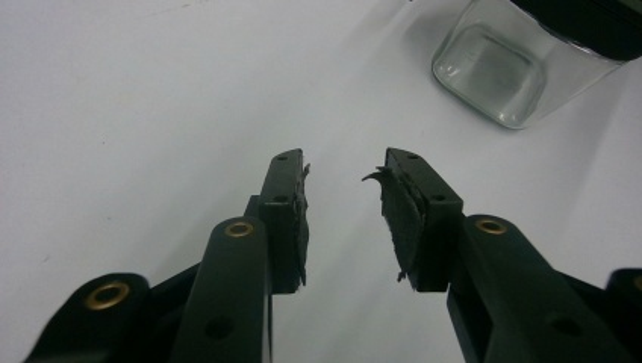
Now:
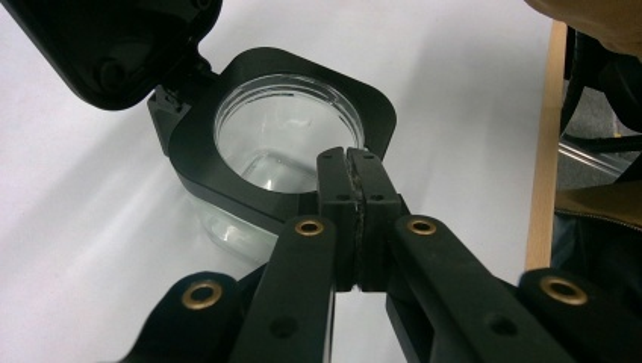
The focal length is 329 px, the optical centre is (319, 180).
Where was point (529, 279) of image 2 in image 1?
on the gripper
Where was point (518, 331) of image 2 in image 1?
on the gripper
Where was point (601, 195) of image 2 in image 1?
out of view
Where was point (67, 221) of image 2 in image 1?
[314, 45]
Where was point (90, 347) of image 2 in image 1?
[346, 141]
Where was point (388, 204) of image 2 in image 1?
on the gripper
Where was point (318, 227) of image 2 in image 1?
on the gripper
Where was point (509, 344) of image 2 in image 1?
on the gripper
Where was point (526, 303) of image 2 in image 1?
on the gripper
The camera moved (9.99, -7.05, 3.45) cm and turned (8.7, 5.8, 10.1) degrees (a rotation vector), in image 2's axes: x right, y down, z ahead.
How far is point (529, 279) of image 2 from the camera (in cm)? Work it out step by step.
Same point in image 1: it moves with the camera, so can't triangulate
Estimated depth ≈ 5.9 cm
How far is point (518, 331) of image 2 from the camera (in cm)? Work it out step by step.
Same point in image 1: it moves with the camera, so can't triangulate
Estimated depth ≈ 4.6 cm
